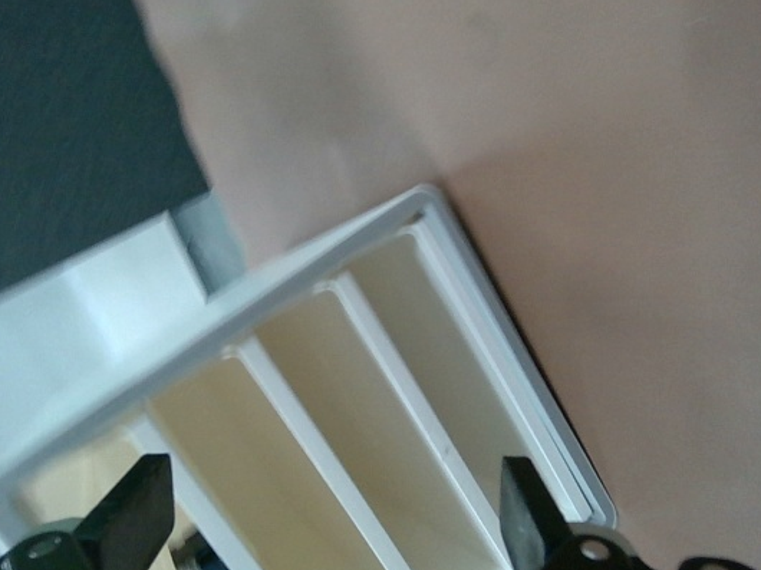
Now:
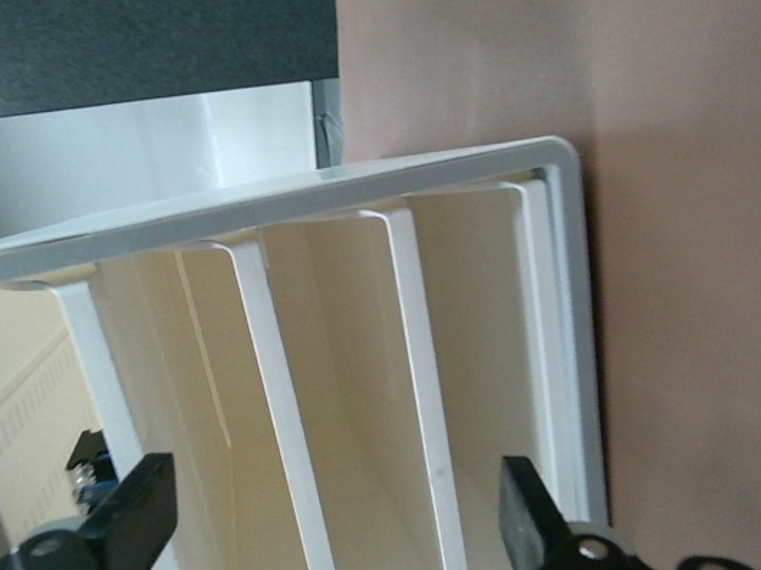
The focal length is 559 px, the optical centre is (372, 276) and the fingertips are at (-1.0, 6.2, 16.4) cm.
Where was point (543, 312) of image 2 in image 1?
[465, 311]
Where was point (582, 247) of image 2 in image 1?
[470, 254]
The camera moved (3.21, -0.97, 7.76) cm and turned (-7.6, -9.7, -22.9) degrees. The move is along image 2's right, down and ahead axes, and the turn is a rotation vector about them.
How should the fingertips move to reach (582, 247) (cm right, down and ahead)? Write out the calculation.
Same point in image 1: (470, 254)
Lens distortion: small
Without the rotation = (470, 254) rotated by (7.6, 9.7, 22.9) degrees = (587, 240)
Disparity in y = 240 − 247 = -7 px, too small to triangulate
Estimated depth ≈ 26.1 cm
Right of the camera = (x − centre x) × depth / focal length = (582 − 372) × 26.1 / 559 = 9.8 cm
Down from the camera = (y − centre y) × depth / focal length = (247 − 276) × 26.1 / 559 = -1.4 cm
From the fingertips = (right, down, depth) − fingertips = (9.8, -1.4, 26.1) − (-1.0, 6.2, 16.4) = (10.8, -7.6, 9.7) cm
Between the fingers? no
